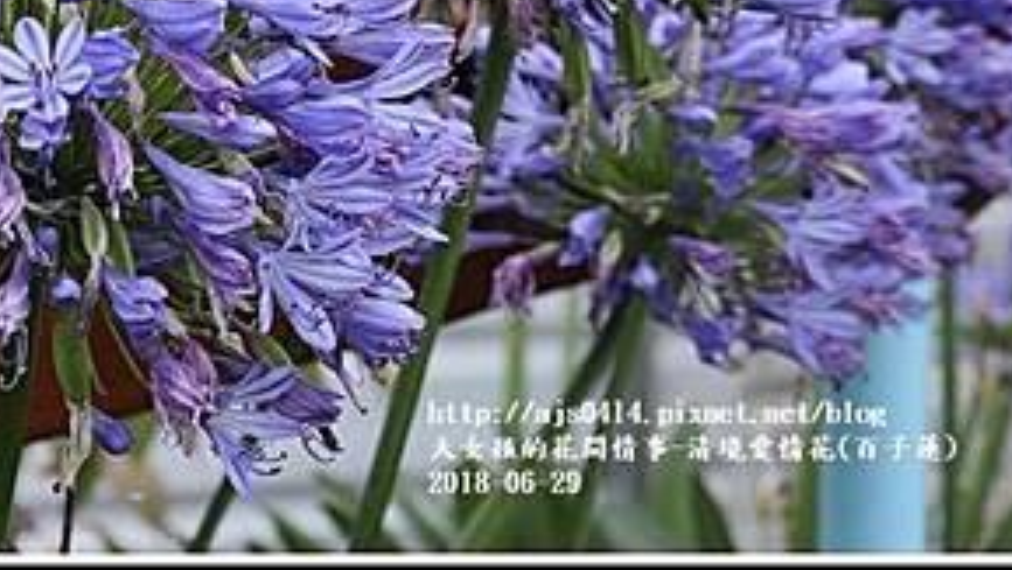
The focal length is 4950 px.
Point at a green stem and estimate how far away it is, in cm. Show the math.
Location: (435, 312)
Endpoints: (365, 543), (506, 33)
Size in pixels = √((506 − 365)² + (543 − 33)²) = 529 px
True size ≈ 16.1 cm
Depth = focal length × true size / size in pixels = 4950 × 16.1 / 529 = 150.7 cm
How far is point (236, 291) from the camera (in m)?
1.236
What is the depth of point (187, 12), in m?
1.222
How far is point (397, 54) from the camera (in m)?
1.271
